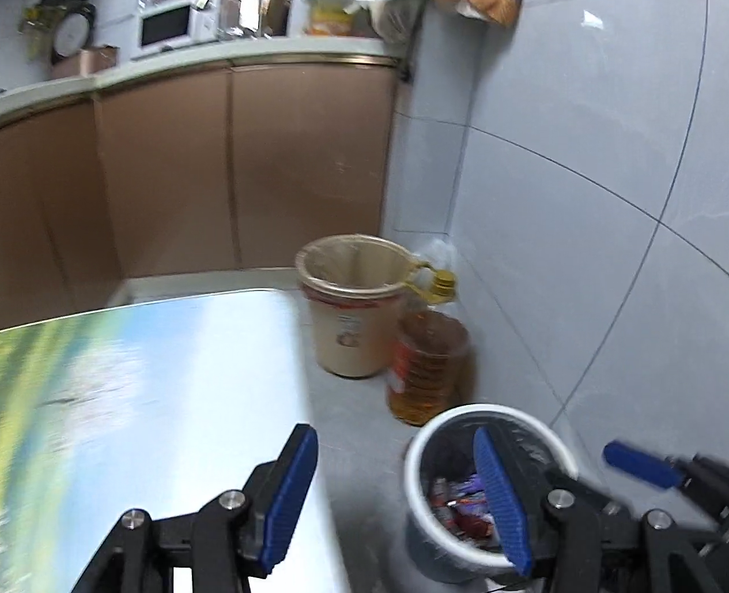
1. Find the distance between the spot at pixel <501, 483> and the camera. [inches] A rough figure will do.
3 in
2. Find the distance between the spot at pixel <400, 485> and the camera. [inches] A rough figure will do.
25 in
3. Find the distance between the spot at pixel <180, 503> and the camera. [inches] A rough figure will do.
6 in
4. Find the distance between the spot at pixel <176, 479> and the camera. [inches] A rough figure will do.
7 in
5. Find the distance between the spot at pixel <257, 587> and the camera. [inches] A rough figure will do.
5 in
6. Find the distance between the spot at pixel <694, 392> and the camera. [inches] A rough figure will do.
9 in
